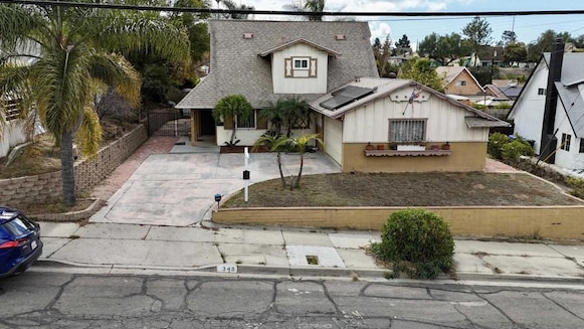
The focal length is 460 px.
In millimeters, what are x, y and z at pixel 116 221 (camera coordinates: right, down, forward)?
(-4862, 1583, 12738)

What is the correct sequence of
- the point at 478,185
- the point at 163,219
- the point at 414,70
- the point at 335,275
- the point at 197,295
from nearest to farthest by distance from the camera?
the point at 197,295 → the point at 335,275 → the point at 163,219 → the point at 478,185 → the point at 414,70

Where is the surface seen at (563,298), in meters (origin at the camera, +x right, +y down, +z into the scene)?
(6.08, 3.00, 10.36)

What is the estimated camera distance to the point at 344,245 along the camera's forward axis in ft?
40.8

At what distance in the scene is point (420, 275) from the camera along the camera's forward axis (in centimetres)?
1067

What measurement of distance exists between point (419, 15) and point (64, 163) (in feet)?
33.4

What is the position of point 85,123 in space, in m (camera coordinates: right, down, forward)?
(-6.16, -1.23, 13.74)

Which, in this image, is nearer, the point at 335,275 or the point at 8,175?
the point at 335,275

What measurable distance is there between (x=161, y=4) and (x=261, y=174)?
742 centimetres

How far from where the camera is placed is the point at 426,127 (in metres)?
19.4

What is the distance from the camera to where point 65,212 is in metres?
12.8

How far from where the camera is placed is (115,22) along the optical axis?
502 inches

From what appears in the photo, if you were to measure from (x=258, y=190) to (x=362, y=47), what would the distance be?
1563 cm

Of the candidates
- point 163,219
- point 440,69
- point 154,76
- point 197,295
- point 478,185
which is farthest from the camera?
point 440,69

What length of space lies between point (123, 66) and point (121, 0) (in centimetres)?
194

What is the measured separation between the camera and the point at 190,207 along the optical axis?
1429cm

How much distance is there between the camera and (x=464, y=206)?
573 inches

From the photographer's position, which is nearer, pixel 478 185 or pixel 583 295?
pixel 583 295

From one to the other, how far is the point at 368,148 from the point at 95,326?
1363 centimetres

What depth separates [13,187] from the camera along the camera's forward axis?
42.2 feet

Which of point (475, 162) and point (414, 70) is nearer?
point (475, 162)

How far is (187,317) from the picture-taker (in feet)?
26.3

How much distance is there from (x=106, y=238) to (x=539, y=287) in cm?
1060
